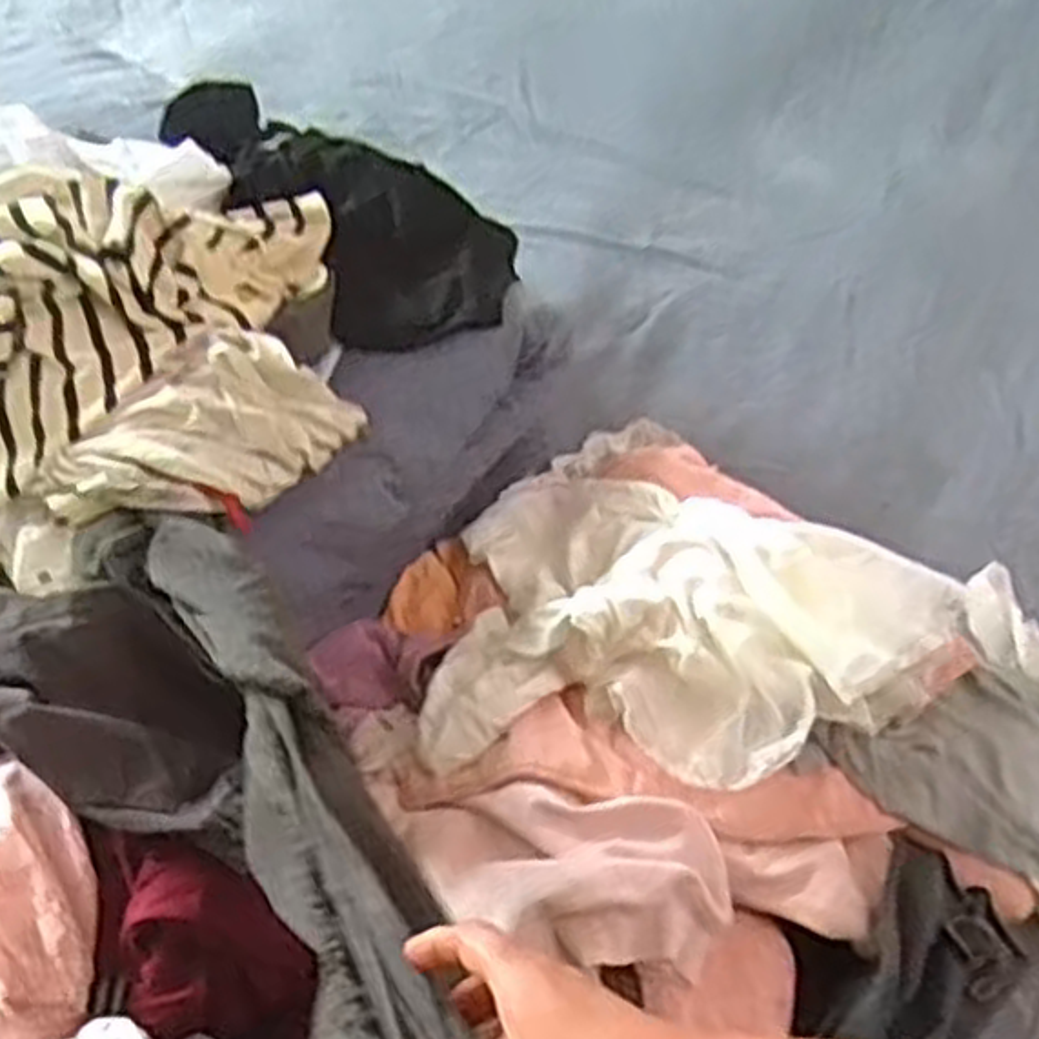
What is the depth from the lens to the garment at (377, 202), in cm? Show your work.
Edges: (175, 96), (490, 328)
Real size parallel to the image plane ≈ 32.4 cm
Size in pixels = √((490 − 175)² + (328 − 96)²) = 391 px
Focal length ≈ 1250 px
Depth = focal length × real size / size in pixels = 1250 × 32.4 / 391 = 103.6 cm
